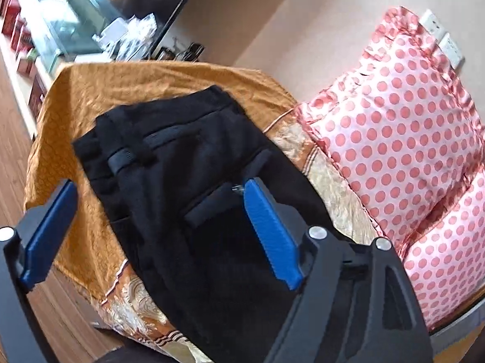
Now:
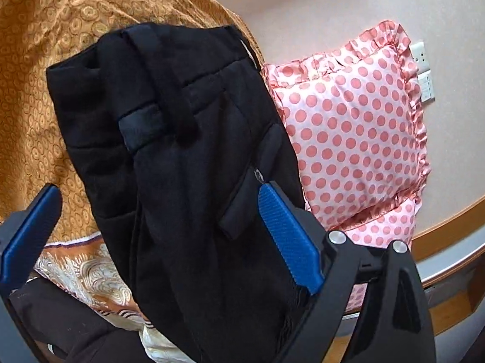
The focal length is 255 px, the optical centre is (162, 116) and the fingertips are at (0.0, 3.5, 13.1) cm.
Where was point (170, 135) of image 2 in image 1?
[137, 163]
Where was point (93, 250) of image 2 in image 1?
[131, 270]
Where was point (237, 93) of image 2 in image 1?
[211, 134]
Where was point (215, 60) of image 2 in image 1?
[188, 114]
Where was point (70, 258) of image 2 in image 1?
[122, 287]
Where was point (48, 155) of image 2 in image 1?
[95, 206]
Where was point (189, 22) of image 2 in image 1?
[185, 93]
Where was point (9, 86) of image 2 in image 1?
[68, 167]
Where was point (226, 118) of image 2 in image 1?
[196, 151]
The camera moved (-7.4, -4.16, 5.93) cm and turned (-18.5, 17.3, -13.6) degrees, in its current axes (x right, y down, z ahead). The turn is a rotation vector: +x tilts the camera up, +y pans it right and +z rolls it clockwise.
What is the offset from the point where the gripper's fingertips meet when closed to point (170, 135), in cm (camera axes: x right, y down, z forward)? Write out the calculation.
Match in image 1: (137, 163)
Lens distortion: small
Corrected for the turn = (137, 163) rotated by (18.5, -17.3, 13.6) degrees = (53, 63)
Parallax in x = 53 - 170 = -117 px
Pixels from centre = 53 - 162 = -109 px
Depth = (focal length · move right - pixels from centre · move ahead) / parallax = (255 · (-7.4) - (-109) · 5.93) / (-117) = (-1887 - (-646.37)) / (-117) = -1240.63 / (-117) = 10.6 cm
Right of the camera = (x - centre x) · depth / focal length = (170 - 162) · 10.6 / 255 = 0.3 cm
Down from the camera = (y - centre y) · depth / focal length = (135 - 116) · 10.6 / 255 = 0.8 cm
From the fingertips = (right, down, depth) - fingertips = (0.3, 0.8, 10.6) - (0.0, 3.5, 13.1) = (0.3, -2.7, -2.5) cm
If I closed now, would that point be between the fingertips? no
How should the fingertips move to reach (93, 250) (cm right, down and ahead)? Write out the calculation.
Match in image 1: (131, 270)
Lens distortion: too large to triangulate
Estimated depth ≈ 17.1 cm
Right of the camera ≈ -5.3 cm
Down from the camera ≈ 10.3 cm
From the fingertips = (right, down, depth) - fingertips = (-5.3, 10.3, 17.1) - (0.0, 3.5, 13.1) = (-5.3, 6.8, 4.0) cm
If I closed now, would that point be between the fingertips? no
